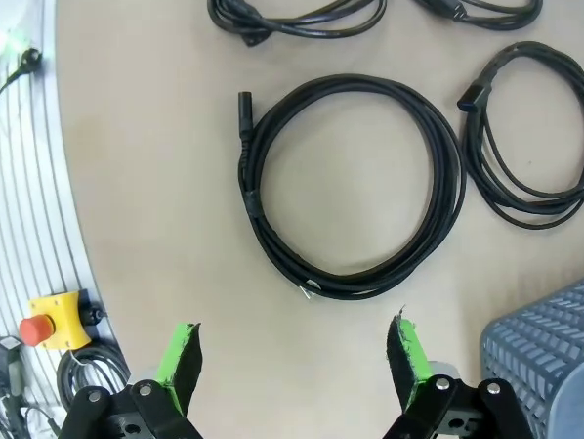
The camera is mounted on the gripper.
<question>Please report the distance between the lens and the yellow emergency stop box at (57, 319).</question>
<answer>~37.7 centimetres</answer>
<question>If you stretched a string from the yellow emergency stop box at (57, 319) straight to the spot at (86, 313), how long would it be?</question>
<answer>~4.3 centimetres</answer>
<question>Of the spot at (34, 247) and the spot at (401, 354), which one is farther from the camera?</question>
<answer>the spot at (34, 247)</answer>
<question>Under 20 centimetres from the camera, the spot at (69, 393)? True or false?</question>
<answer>false</answer>
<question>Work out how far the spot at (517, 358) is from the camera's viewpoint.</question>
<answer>~19.2 centimetres</answer>
